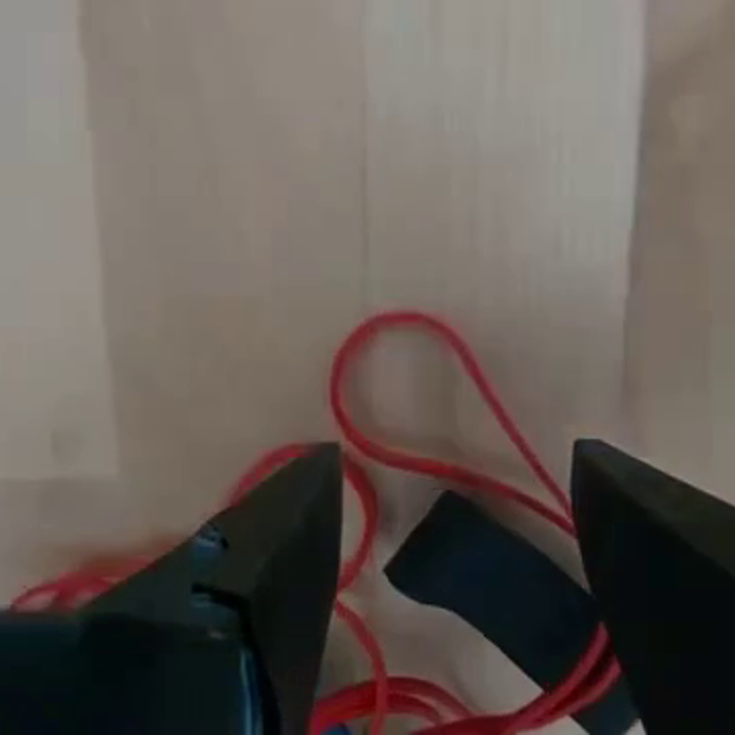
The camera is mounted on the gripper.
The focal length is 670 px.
**Check whether the black strip at (488,582) sits less than 5 cm away from the jaw tips.**
yep

